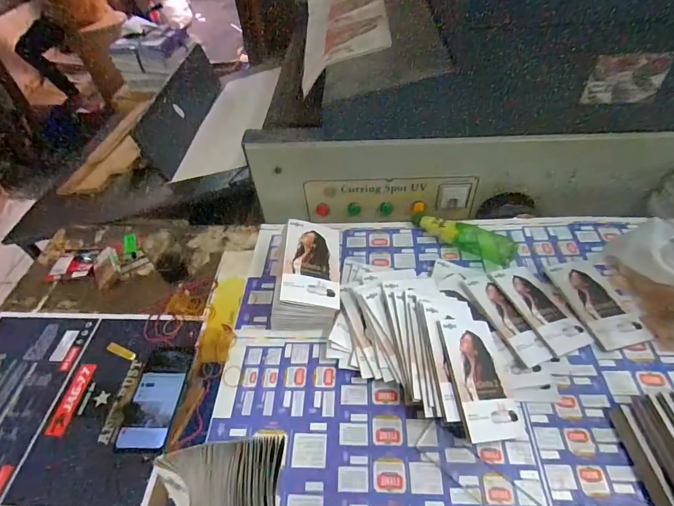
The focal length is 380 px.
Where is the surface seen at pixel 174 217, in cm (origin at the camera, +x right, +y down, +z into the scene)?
(-43.9, -9.5, 104.0)

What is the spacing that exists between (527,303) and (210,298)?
0.59 meters

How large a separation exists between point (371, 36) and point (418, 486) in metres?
0.91

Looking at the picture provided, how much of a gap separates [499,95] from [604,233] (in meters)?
0.36

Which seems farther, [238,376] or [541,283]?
[541,283]

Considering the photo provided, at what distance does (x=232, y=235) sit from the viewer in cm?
88.6

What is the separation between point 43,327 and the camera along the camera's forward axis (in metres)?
0.73

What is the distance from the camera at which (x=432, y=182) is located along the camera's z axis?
0.85 m

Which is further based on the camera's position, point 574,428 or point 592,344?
point 592,344

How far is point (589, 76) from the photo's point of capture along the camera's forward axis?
69.9 cm

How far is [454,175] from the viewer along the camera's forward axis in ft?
2.76

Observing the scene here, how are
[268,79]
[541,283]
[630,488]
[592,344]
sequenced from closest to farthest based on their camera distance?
[630,488] < [592,344] < [541,283] < [268,79]

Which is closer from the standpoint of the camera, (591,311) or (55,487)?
(55,487)

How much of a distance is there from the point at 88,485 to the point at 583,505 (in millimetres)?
679

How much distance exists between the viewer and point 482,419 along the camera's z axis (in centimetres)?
53.7

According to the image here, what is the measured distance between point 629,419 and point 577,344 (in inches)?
4.94

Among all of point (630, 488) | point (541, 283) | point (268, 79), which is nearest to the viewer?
point (630, 488)

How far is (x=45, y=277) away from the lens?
81.0cm

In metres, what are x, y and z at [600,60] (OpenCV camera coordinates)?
(0.476, -0.347, 0.681)

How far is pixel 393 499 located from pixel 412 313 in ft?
0.86

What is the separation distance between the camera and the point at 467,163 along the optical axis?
2.710 ft

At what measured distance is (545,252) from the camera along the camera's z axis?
0.78m

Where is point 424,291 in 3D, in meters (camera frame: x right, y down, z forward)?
(0.152, 0.068, 0.665)
